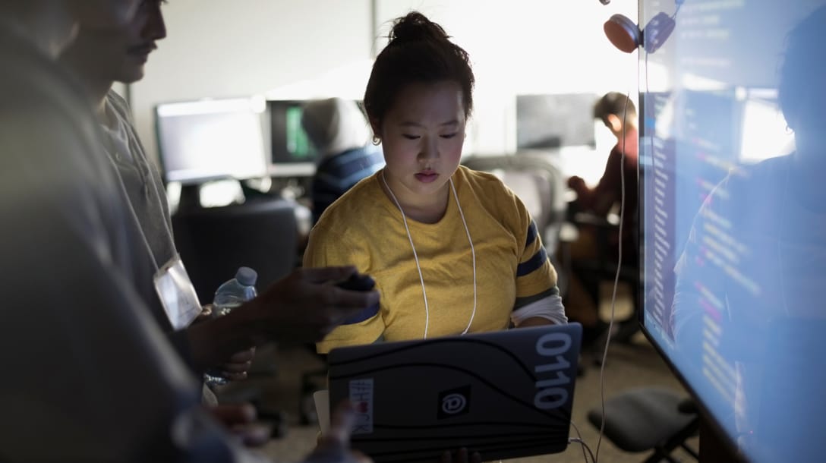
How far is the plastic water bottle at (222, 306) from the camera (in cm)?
140.3
